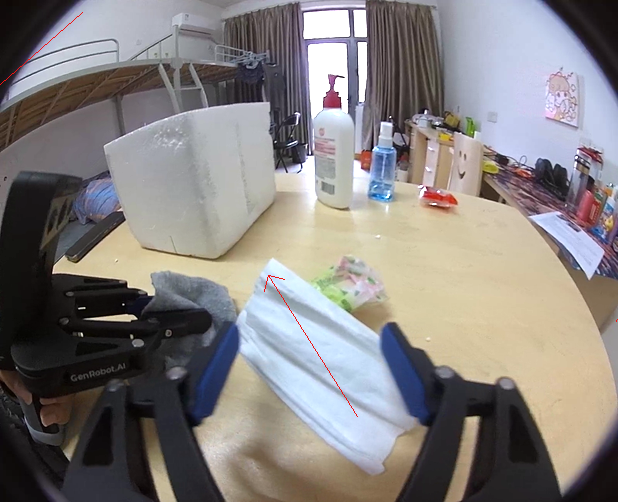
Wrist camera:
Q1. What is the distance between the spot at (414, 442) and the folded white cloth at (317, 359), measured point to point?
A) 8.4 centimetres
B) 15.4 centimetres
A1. A

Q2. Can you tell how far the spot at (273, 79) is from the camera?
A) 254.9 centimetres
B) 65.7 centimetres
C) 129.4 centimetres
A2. A

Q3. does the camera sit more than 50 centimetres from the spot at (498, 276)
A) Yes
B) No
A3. B

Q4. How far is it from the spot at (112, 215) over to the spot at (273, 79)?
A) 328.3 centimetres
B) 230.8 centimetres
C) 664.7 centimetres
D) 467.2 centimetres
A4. A

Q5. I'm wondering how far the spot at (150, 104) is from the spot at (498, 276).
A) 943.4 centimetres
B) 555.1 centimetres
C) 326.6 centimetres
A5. C

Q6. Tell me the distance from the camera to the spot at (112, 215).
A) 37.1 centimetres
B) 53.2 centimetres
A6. A

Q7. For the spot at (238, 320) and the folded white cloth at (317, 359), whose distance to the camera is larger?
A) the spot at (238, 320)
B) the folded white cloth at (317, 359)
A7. A

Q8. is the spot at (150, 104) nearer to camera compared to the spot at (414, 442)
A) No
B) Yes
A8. A

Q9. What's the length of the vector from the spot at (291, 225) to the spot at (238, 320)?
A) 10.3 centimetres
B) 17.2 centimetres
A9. B

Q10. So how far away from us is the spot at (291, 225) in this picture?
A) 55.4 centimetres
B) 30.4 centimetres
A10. B

